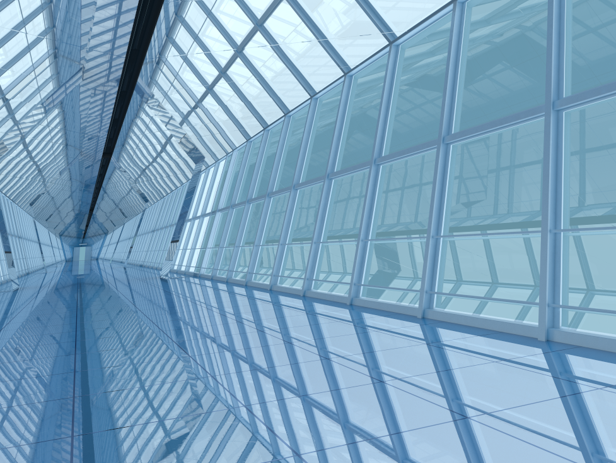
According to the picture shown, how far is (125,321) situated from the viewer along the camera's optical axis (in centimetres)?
868

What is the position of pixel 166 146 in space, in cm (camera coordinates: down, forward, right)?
(-244, 1581, -418)

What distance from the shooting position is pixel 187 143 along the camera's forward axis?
16127 mm

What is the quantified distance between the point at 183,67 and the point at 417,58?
38.8 meters

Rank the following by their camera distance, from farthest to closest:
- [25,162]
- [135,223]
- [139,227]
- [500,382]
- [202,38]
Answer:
[135,223] > [139,227] > [25,162] > [202,38] > [500,382]

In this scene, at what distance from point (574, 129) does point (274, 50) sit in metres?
47.9

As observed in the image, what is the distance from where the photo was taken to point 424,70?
43.4 meters

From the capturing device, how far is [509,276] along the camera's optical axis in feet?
146

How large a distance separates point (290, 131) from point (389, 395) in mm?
32311

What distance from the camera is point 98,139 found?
42.6ft

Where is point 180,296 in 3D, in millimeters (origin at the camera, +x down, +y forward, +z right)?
(1306, 12480, -2742)

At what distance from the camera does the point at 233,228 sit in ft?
110

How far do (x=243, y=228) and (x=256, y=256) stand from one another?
215cm

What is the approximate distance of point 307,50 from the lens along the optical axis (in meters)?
8.76

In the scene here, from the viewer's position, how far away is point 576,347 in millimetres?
5024

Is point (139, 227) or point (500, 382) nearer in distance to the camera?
point (500, 382)

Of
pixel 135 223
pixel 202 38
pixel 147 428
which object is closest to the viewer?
pixel 147 428

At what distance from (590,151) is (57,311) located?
4934cm

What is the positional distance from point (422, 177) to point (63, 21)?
36.1 m

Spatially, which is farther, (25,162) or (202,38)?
(25,162)

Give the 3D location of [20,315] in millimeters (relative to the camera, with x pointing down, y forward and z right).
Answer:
(1417, 10557, -5180)

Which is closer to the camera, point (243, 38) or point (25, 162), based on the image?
point (243, 38)

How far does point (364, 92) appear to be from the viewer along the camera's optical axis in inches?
1553
